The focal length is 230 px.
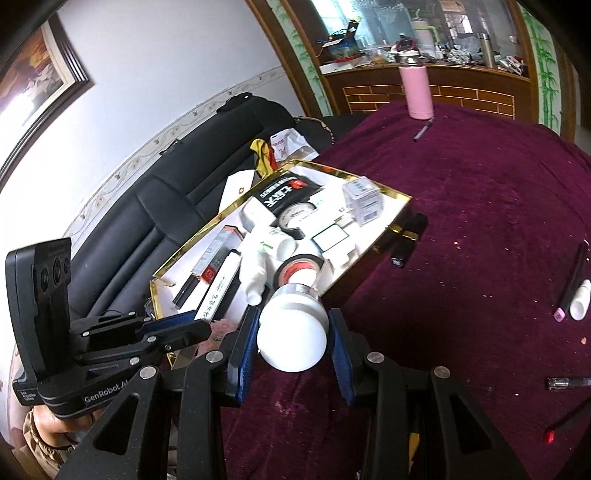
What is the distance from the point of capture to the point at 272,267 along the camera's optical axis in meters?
0.265

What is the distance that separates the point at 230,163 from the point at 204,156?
0.468 ft

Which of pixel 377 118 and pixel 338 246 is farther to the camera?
pixel 377 118

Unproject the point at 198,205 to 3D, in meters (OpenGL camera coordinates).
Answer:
(-0.458, 0.238, -1.018)

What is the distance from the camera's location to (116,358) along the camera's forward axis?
99 millimetres

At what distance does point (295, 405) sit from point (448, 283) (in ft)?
0.617

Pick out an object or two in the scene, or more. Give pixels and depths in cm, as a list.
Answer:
- worktop (480, 221): 20.8 cm
- light bulb (293, 332): 9.0 cm

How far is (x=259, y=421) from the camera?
16.9 cm

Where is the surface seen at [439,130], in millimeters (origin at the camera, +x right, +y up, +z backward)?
(317, 267, -359)

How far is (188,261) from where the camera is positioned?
343 mm

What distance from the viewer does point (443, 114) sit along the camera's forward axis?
1.283ft

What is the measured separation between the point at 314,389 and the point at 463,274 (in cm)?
18.7

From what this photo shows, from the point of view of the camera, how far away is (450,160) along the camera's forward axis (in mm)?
294

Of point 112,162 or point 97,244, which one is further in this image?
point 112,162

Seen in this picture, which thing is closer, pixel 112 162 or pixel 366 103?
pixel 112 162

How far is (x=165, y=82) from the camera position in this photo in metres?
0.874

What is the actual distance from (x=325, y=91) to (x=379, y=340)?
150.0cm

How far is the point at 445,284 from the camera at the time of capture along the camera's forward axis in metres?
0.189
